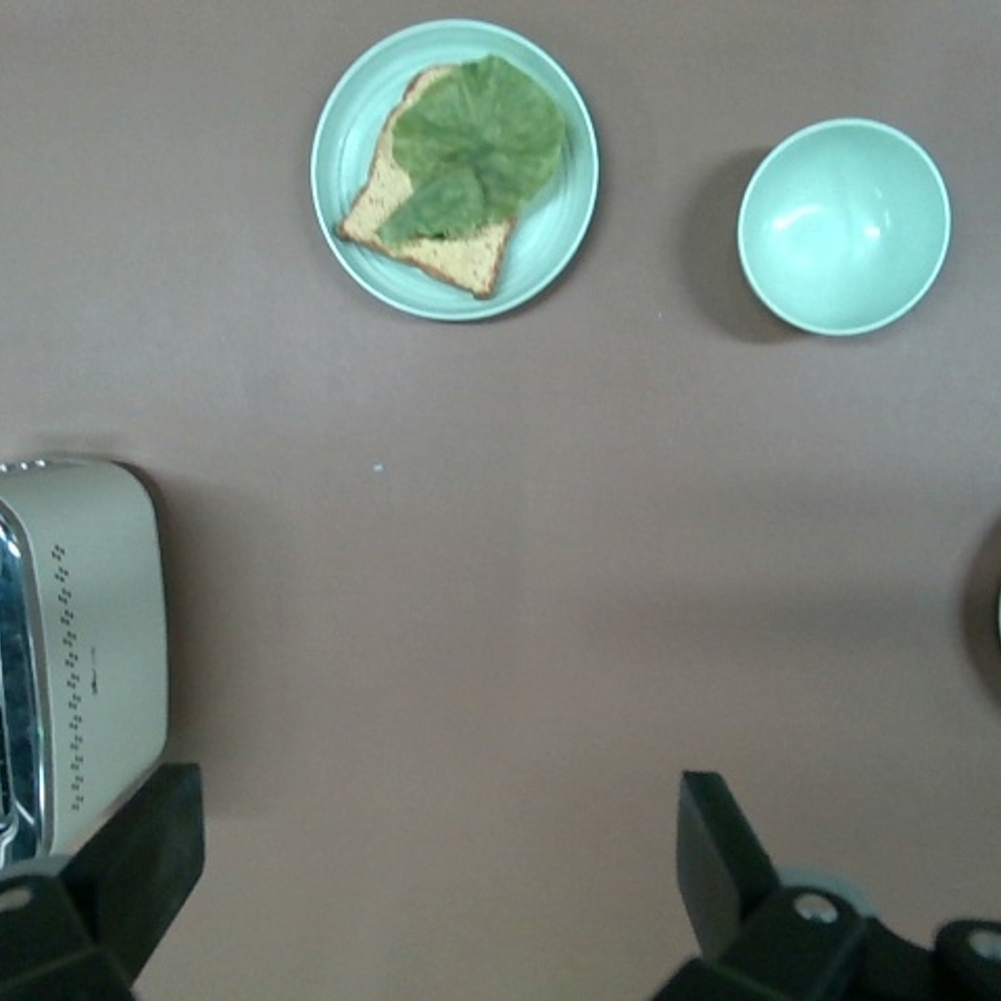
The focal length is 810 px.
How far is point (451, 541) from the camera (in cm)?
61.1
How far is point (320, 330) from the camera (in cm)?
59.7
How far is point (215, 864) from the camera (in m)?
0.654
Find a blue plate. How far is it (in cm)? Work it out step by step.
Pixel: (553, 224)
Edges: (351, 67), (558, 273)
Span in the image = √((558 - 351)² + (273 - 67)²) = 292 px
Physical span ≈ 20.2 cm
Distance = focal length × physical span / span in the image = 810 × 20.2 / 292 = 56.0 cm
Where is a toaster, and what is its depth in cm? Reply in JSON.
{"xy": [11, 574], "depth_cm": 44.9}
